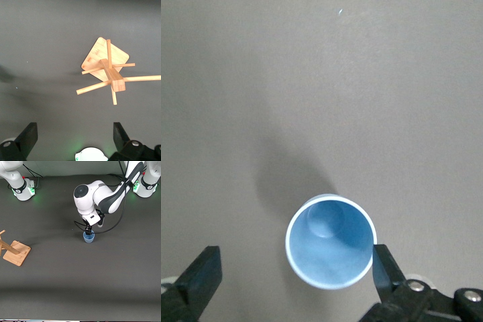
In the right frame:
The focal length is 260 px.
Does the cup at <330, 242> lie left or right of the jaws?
right

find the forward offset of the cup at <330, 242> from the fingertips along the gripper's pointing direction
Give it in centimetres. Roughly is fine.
13

